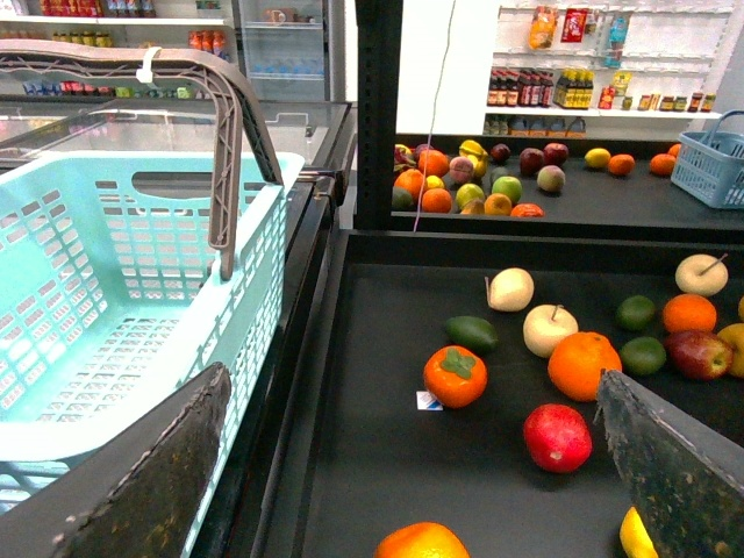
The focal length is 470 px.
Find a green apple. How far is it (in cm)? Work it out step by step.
Position in the image: (507, 185)
Edge pixels: (495, 180), (521, 195)
Span in pixels = sqrt((521 - 495)**2 + (195 - 180)**2) = 30 px
Physical span ~ 8.1 cm
Depth = focal length * physical span / span in pixels = 470 * 8.1 / 30 = 126.9 cm
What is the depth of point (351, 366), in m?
0.719
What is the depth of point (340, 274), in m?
0.824
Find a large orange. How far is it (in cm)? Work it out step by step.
Position in the image: (582, 355)
Edge pixels: (560, 390), (606, 338)
Span in pixels = sqrt((606 - 560)**2 + (390 - 338)**2) = 69 px
Physical span ~ 9.8 cm
Depth = focal length * physical span / span in pixels = 470 * 9.8 / 69 = 66.8 cm
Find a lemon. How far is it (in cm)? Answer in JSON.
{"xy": [598, 157], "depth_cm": 160.3}
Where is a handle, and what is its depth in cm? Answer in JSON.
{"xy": [177, 66], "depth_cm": 27.4}
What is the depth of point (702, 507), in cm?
7.2
